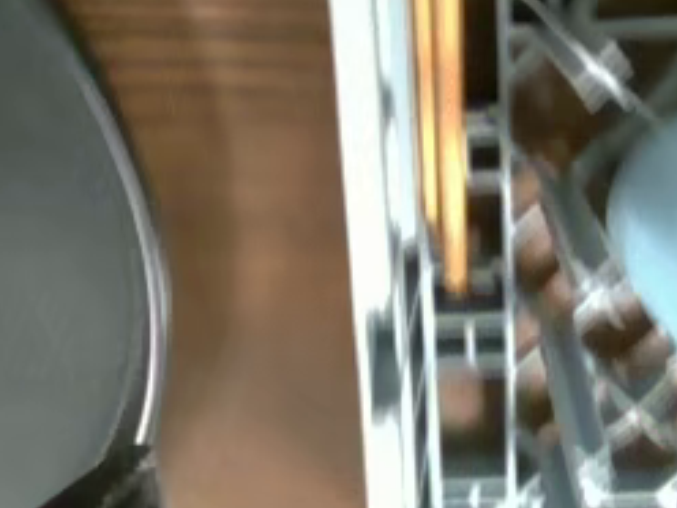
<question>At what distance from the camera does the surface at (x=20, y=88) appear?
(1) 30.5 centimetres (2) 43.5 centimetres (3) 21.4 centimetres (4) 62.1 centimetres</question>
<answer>1</answer>
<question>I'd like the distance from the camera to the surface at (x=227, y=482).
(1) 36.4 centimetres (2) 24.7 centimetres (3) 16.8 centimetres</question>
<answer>1</answer>
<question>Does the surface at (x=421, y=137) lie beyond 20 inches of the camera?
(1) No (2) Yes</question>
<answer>1</answer>
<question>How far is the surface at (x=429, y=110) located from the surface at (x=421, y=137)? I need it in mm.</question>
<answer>8 millimetres</answer>
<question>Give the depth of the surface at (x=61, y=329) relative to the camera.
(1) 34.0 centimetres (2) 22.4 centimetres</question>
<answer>1</answer>
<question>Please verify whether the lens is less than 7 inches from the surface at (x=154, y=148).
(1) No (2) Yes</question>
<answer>1</answer>
